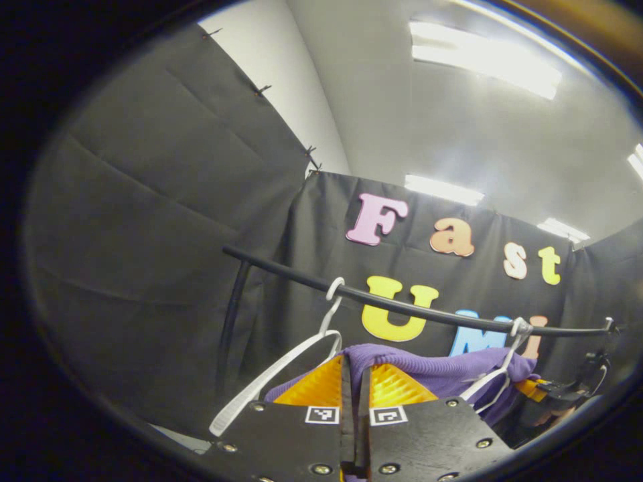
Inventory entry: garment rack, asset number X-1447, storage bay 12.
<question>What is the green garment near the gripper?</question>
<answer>The garment is purple, not green.</answer>
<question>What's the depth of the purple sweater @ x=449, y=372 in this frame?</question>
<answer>Looks like 11.5 cm.</answer>
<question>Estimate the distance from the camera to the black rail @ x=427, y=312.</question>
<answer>Roughly 26.0 cm.</answer>
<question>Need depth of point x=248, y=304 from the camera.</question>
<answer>Depth: 89.5 cm.</answer>
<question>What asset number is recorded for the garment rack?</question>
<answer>The recorded asset number is X-1447.</answer>
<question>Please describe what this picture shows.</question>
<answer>A wide-angle view shows a gripper near a purple garment and white hangers on a black rail, with colorful letters on a dark curtain behind them.</answer>
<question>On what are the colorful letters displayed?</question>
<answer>The colorful letters are displayed on a black curtain.</answer>
